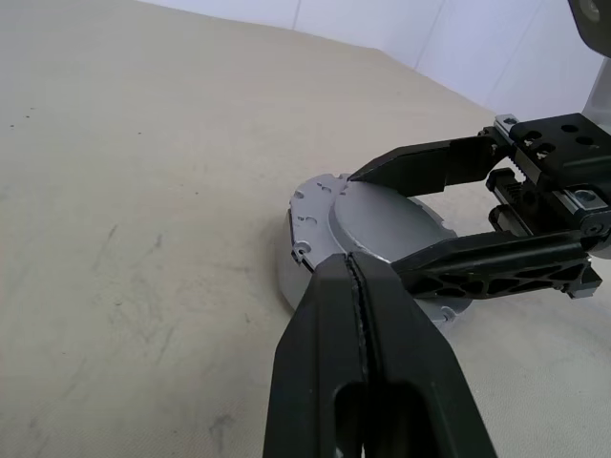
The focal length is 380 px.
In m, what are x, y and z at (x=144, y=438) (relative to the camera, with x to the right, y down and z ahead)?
(-0.048, 0.060, 0.110)

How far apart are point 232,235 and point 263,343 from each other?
65 millimetres

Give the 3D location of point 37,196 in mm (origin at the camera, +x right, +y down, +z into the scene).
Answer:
(-125, -18, 173)

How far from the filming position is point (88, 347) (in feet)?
0.416

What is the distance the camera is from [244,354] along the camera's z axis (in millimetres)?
142

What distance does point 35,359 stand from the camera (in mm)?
118

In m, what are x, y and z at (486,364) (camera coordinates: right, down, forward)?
(0.084, 0.061, 0.176)

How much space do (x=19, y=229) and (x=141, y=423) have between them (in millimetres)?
100

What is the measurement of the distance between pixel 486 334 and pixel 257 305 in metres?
0.119

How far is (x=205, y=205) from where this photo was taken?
20.4cm

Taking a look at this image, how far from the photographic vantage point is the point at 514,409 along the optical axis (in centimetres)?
15.9

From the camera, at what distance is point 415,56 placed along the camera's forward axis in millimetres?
919

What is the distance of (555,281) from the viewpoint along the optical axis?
0.138 metres

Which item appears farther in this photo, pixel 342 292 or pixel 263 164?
pixel 263 164

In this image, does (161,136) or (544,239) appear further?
(161,136)

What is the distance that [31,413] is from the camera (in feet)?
0.351

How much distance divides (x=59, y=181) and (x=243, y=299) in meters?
0.112

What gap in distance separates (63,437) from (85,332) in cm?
3.6

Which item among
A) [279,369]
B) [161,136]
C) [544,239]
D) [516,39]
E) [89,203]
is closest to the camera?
[279,369]

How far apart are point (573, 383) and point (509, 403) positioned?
0.048 metres

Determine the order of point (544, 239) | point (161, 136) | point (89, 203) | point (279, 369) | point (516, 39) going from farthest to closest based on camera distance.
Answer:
point (516, 39), point (161, 136), point (89, 203), point (544, 239), point (279, 369)

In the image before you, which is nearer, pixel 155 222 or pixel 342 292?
pixel 342 292

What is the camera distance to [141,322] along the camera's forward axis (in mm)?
140
